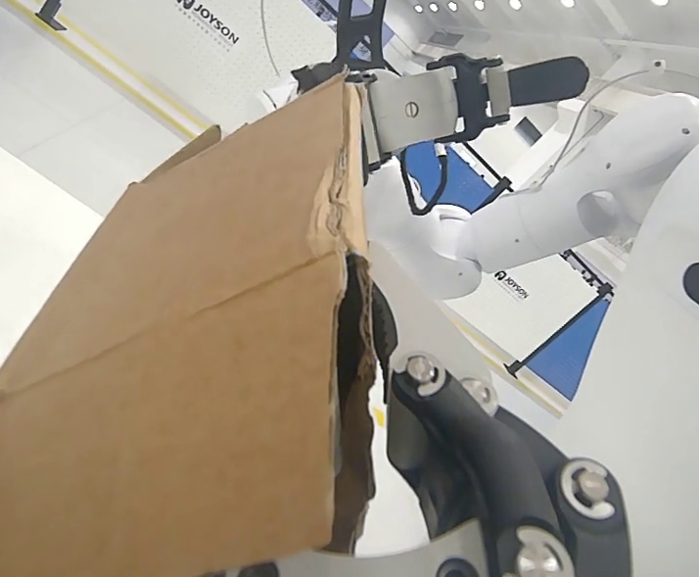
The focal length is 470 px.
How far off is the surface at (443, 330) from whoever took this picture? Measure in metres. It's 0.101 metres away.
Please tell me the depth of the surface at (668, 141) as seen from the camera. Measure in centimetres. The camera is 38.3 centimetres from the surface at (668, 141).
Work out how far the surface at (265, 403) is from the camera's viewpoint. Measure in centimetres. That's 6.8 centimetres.
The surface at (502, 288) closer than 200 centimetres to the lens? no
